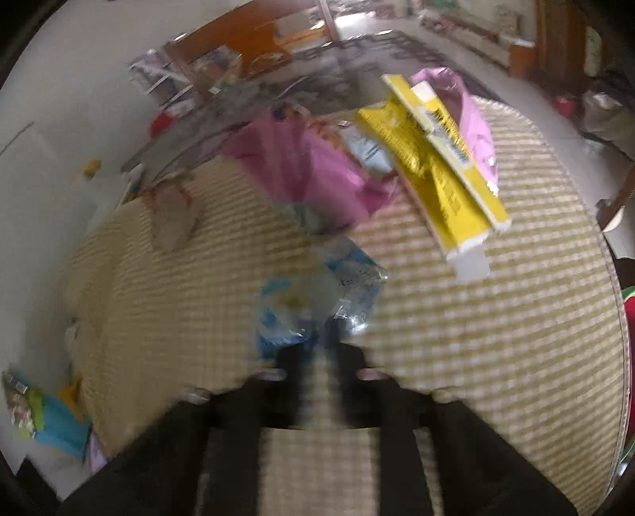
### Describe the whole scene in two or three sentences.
A table with a beige and white checked cloth has crumpled pink packaging, a yellow box and some clear and blue plastic wrapping on it. Black gripper fingers reach in from the bottom of the view. Around the table are a wooden chair, a pale tiled floor and assorted household items.

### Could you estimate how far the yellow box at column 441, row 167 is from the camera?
From the viewpoint of this photo, the yellow box at column 441, row 167 is 11.3 cm away.

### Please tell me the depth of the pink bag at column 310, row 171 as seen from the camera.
In camera coordinates, the pink bag at column 310, row 171 has a depth of 12.0 cm.

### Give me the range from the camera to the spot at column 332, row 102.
The spot at column 332, row 102 sits 25.5 cm from the camera.

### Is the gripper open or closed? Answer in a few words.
Partly open, with a narrow gap.

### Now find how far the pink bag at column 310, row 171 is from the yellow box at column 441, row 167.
Measured in 3D, the distance from the yellow box at column 441, row 167 to the pink bag at column 310, row 171 is 7.2 cm.

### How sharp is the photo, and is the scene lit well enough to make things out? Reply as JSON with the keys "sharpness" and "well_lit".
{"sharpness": "blurry", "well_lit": true}

